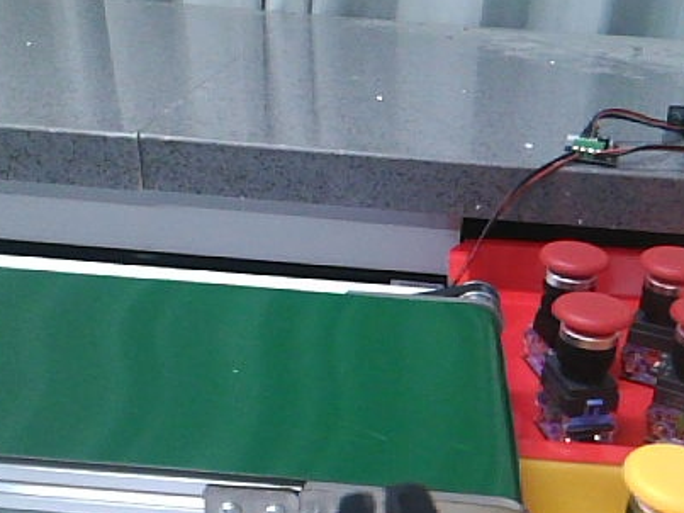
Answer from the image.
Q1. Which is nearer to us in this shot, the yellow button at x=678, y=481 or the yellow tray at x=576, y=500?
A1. the yellow button

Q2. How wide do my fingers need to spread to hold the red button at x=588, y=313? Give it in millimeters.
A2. about 36 mm

